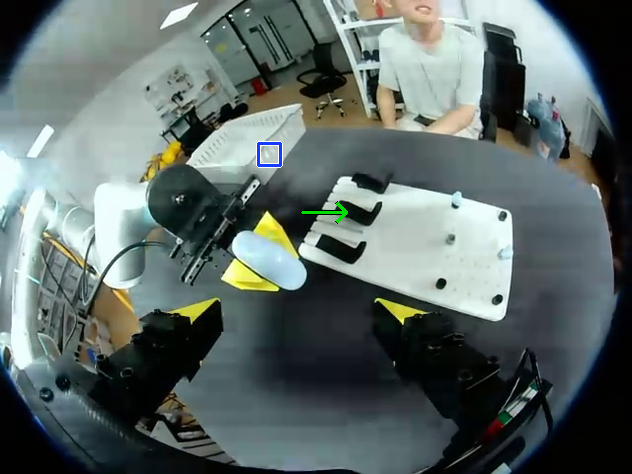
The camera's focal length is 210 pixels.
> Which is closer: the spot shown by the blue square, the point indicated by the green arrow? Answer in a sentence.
The point indicated by the green arrow is nearer the lens.
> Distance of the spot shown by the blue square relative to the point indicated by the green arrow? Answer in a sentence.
My estimate is 24.1 cm.
